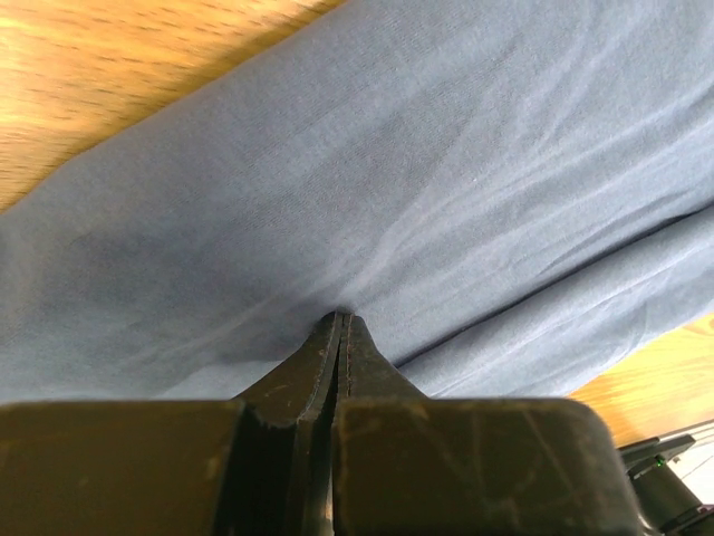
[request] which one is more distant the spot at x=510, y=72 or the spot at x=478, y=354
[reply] In this photo, of the spot at x=510, y=72 and the spot at x=478, y=354, the more distant one is the spot at x=478, y=354.
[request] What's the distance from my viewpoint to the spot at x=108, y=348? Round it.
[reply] The spot at x=108, y=348 appears at a camera distance of 13 cm.
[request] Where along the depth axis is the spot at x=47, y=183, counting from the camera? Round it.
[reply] The spot at x=47, y=183 appears at a camera distance of 9 cm.
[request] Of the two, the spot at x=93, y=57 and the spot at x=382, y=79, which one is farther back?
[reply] When the spot at x=93, y=57 and the spot at x=382, y=79 are compared by camera distance, the farther is the spot at x=382, y=79.
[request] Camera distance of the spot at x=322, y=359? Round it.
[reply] The spot at x=322, y=359 sits 10 cm from the camera.
